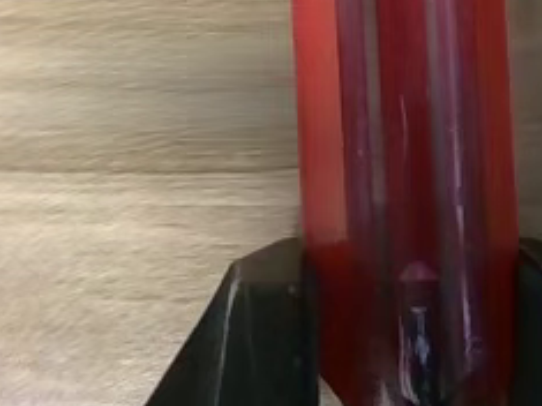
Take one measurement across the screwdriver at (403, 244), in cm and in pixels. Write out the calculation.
Real size: about 2.2 cm
Edges: (306, 250), (515, 239)
Size in the image = sqrt((515 - 306)^2 + (250 - 239)^2) = 209 px
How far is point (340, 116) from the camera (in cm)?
9.1
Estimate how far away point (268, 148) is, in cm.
11.4
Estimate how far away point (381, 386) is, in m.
0.092
